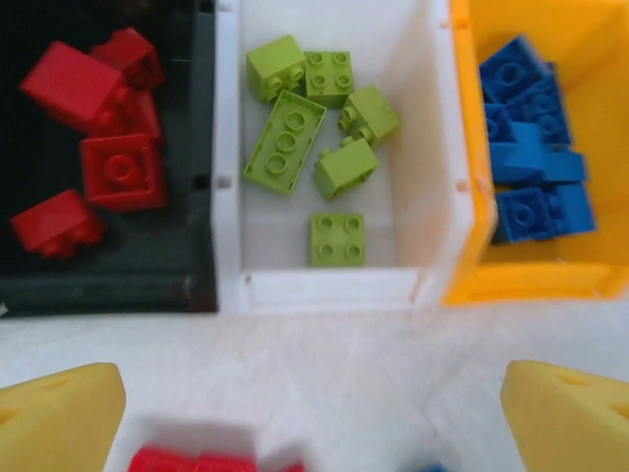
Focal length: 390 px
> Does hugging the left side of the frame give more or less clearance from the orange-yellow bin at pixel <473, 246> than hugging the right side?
more
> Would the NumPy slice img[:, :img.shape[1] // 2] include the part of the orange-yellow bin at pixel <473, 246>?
no
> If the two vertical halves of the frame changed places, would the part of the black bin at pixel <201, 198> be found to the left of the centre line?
no
